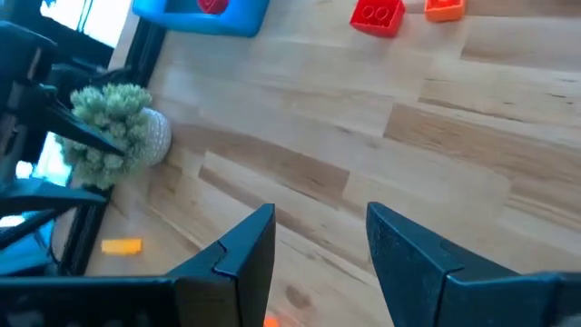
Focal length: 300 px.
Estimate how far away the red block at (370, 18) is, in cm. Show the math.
True size ≈ 5.2 cm
Endpoints: (351, 18), (401, 18)
Apparent size = 401 - 351 = 50 px
Depth = focal length × true size / apparent size = 300 × 5.2 / 50 = 31.2 cm
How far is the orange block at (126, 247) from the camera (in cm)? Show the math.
True size ≈ 6.6 cm
Endpoints: (101, 247), (141, 247)
Apparent size = 141 - 101 = 40 px
Depth = focal length × true size / apparent size = 300 × 6.6 / 40 = 49.5 cm
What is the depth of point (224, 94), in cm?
44.0
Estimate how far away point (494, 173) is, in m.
0.249
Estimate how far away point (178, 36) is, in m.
0.527
